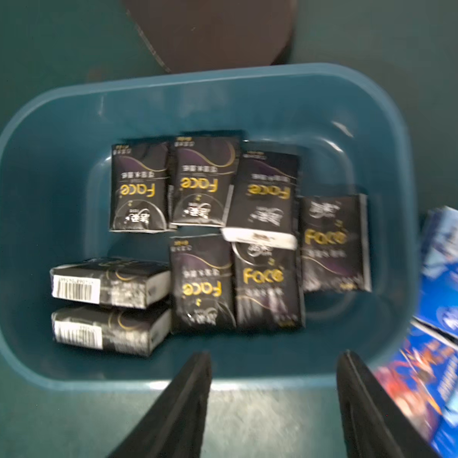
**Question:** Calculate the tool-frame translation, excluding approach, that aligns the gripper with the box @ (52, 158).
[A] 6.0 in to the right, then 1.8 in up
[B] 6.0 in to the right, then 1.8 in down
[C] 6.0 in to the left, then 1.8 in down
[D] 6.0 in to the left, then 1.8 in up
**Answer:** D

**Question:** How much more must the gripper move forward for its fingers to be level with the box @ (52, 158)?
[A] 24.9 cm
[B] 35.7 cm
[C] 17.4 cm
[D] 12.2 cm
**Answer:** D

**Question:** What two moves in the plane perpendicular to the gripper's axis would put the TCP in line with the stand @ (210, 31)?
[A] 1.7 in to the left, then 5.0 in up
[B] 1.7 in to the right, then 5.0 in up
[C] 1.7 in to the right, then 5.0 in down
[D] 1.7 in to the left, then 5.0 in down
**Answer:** A

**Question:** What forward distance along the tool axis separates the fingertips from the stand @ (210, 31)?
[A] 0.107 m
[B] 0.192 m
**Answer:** B

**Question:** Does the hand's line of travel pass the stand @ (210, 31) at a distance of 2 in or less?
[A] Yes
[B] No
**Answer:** B

